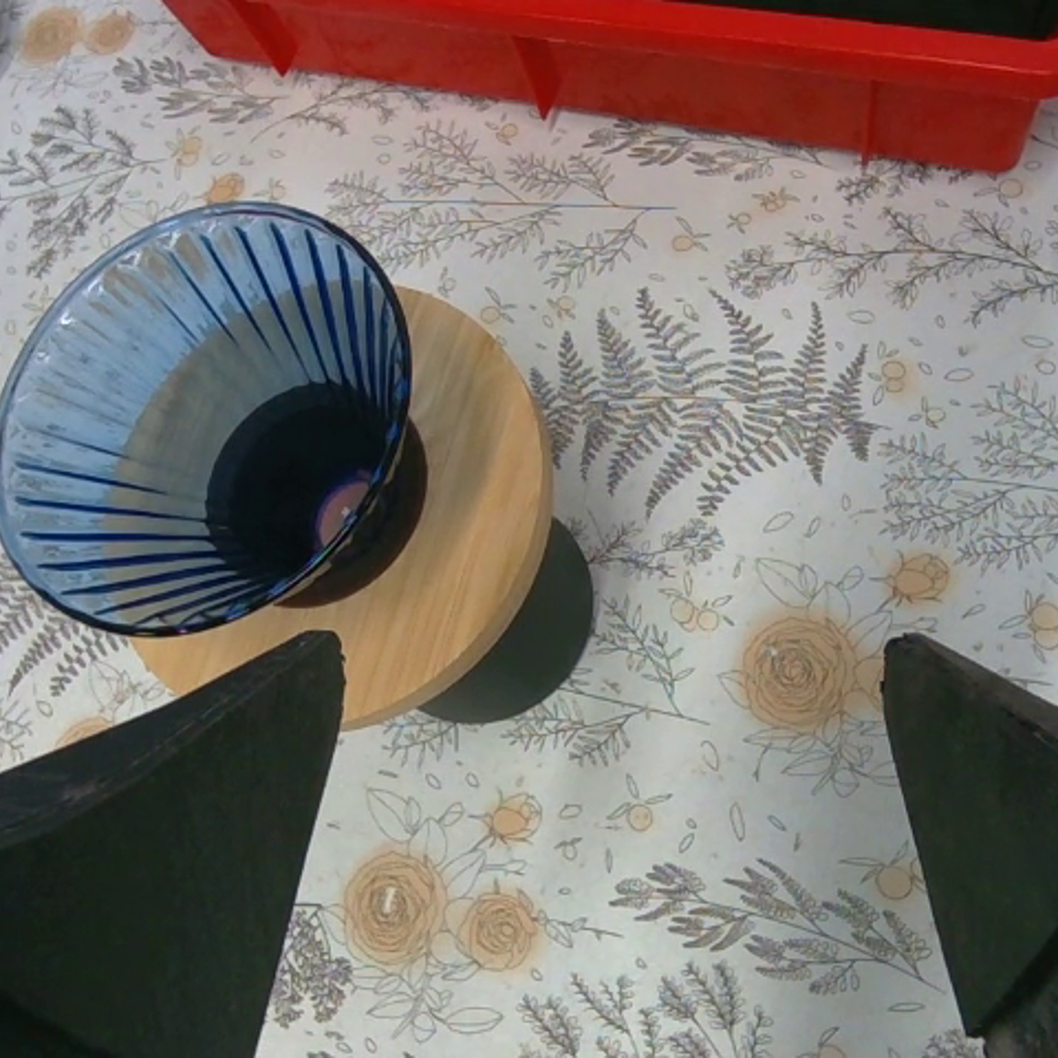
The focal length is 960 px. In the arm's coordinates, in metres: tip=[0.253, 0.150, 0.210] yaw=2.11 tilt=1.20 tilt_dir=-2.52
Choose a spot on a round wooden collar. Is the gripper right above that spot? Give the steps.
Round wooden collar: pixel (422, 622)
Going straight down, the gripper lands at: (734, 767)
Gap right in the image ≈ -0.060 m
Gap up in the image ≈ 0.023 m
Image right, in the arm's axes = (cos(yaw), sin(yaw)) = (cos(2.11), sin(2.11)) = (-0.513, 0.858)
Image up, in the arm's axes = (-sin(yaw), cos(yaw)) = (-0.858, -0.513)
Move = gap right × image right + gap up × image up = -0.060 × (-0.513, 0.858) + 0.023 × (-0.858, -0.513) = (0.011, -0.063) m
New position = tip + move = (0.253, 0.150) + (0.011, -0.063) = (0.264, 0.087) m
Length of the move = √(0.011² + (-0.063)²) = 0.064 m
Lined up (within 0.02 m)? 0.064 ≥ 0.02, so no
